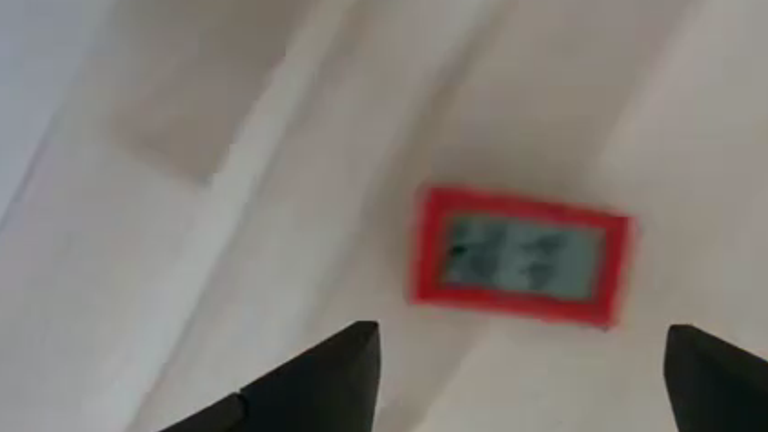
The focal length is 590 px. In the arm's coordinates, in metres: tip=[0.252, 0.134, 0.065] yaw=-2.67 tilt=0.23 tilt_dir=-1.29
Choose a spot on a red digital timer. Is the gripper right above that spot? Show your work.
Red digital timer: pixel (519, 256)
Spot straight below the gripper: (492, 283)
Error right in the image ≈ 0.009 m
Error up in the image ≈ 0.008 m
Image right, in the arm's axes = (cos(yaw), sin(yaw)) = (cos(-2.67), sin(-2.67)) = (-0.891, -0.454)
Image up, in the arm's axes = (-sin(yaw), cos(yaw)) = (0.454, -0.891)
Move = error right · image right + error up · image up = 0.009 · (-0.891, -0.454) + 0.008 · (0.454, -0.891) = (-0.004, -0.011) m
New position = tip + move = (0.252, 0.134) + (-0.004, -0.011) = (0.248, 0.123) m
Distance to move = √((-0.004)² + (-0.011)²) = 0.012 m
Lined up (within 0.02 m)? 0.012 < 0.02, so yes
